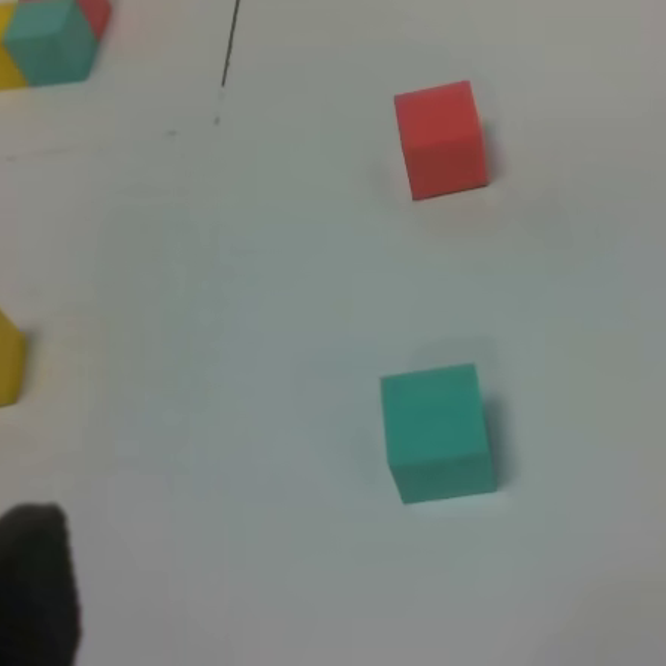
Input: Scanning upward from the bottom edge of the image, which of the red block near (438,121) or the teal cube near (435,423) do you hit first?
Output: the teal cube
Input: Is there more horizontal room between the red block near (438,121) and the right edge of the photo than between it and the left edge?
Output: no
Input: From the camera's view, is it false that the red block near (438,121) is to the right of the gripper?
Output: no
